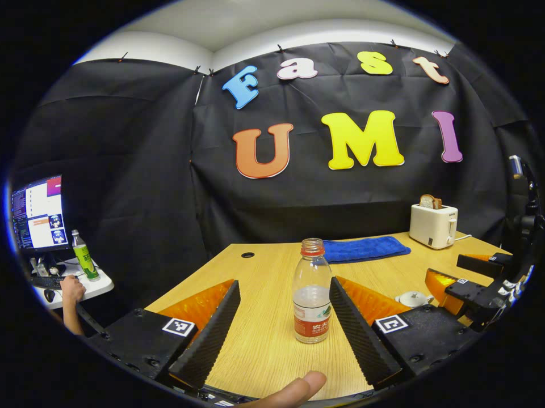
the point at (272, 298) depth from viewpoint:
36.8 centimetres.
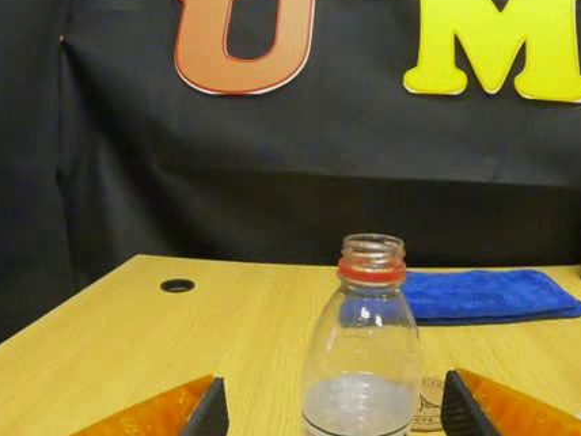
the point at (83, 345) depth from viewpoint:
43.0 centimetres.
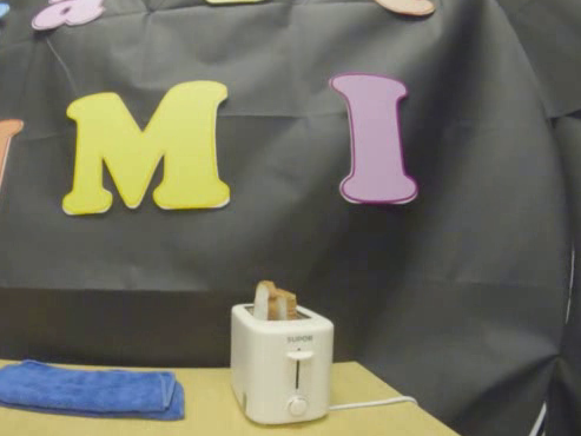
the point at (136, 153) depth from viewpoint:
74.7 centimetres.
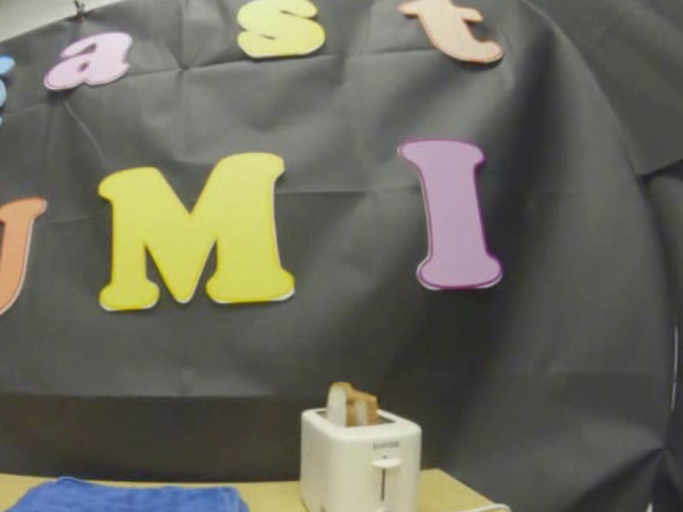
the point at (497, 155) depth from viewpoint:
80.0 centimetres.
